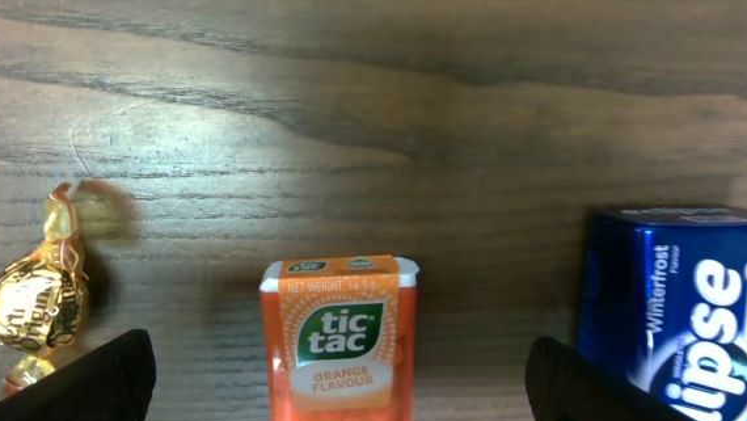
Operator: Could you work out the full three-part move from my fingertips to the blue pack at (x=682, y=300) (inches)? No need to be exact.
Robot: right: 3; up: 0; forward: 1
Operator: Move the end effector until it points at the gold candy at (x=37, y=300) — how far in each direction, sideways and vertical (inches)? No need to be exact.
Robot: left: 3; up: 0
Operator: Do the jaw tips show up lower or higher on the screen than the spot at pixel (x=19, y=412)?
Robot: higher
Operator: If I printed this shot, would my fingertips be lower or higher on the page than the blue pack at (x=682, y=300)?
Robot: lower
